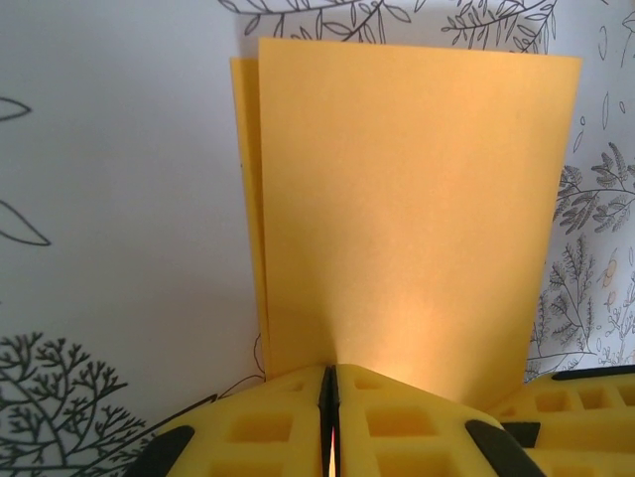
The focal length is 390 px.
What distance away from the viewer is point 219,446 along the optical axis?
5.7cm

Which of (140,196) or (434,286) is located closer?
(140,196)

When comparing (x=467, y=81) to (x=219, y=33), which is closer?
(x=219, y=33)

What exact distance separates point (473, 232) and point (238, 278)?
63 millimetres

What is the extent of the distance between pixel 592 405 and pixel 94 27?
160 millimetres

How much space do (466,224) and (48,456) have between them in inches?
3.88

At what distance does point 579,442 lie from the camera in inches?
4.38

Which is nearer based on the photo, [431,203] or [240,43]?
[240,43]

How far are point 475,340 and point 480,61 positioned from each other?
0.077 m

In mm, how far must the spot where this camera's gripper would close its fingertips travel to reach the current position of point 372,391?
22

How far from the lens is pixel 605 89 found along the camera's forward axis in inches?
5.34

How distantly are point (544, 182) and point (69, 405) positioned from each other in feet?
0.421

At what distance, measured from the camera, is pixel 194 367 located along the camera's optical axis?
0.073m

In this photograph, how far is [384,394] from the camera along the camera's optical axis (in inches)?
2.86

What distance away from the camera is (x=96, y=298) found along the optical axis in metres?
0.061

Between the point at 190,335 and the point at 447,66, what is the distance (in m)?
0.076

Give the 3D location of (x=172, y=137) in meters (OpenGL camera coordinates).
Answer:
(-0.024, 0.016, -0.061)

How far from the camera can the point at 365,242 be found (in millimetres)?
85

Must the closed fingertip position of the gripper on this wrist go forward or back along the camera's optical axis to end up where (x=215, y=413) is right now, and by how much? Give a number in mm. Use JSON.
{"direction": "back", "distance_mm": 27}

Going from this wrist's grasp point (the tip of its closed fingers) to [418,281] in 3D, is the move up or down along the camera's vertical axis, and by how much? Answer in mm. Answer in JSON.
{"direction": "up", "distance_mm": 24}

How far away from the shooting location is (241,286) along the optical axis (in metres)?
0.075

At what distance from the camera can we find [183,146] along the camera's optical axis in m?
0.063

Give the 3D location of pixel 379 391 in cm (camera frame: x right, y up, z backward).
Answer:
(1.1, -2.9, -7.4)

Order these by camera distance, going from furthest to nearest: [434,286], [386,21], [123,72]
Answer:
[434,286] → [386,21] → [123,72]

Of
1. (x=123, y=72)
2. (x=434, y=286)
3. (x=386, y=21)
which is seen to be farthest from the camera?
(x=434, y=286)

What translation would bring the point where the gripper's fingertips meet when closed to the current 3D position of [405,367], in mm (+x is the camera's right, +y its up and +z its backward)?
(21, 0, -9)

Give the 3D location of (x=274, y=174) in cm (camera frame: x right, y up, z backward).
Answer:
(-0.9, 1.2, -7.1)
